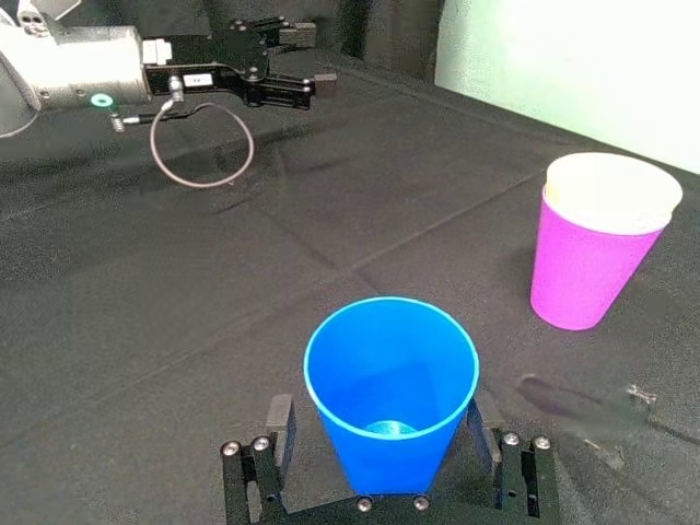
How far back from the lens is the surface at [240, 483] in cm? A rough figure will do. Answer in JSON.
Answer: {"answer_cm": 14}
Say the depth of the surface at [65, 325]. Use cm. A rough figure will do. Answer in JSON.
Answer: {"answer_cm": 29}
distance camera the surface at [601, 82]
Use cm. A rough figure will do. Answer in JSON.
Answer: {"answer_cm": 69}
